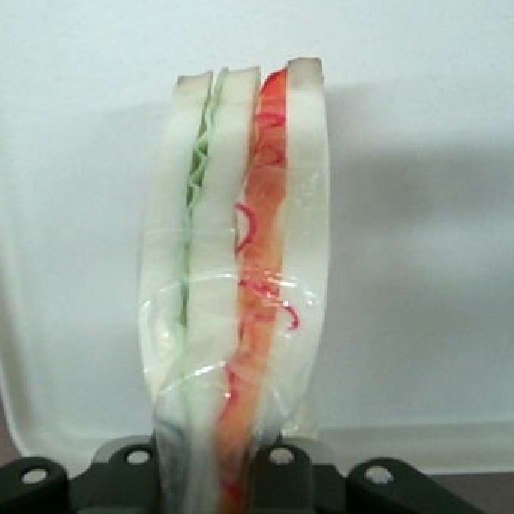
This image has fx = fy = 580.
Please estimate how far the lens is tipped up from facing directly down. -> Around 19°
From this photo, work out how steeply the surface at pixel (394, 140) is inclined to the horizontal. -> Around 1°
